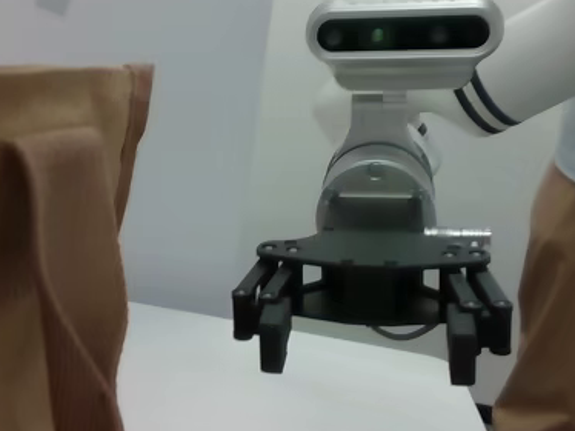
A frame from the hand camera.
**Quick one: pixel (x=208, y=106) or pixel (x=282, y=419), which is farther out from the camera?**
Pixel (x=208, y=106) lies farther out.

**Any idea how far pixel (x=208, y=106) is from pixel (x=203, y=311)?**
8.5 inches or so.

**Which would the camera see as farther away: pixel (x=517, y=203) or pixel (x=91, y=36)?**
That's pixel (x=517, y=203).

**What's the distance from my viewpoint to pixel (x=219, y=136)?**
Its depth is about 37.4 inches.

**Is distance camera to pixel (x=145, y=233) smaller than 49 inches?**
Yes

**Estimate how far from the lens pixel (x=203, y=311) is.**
It's roughly 38.6 inches from the lens.

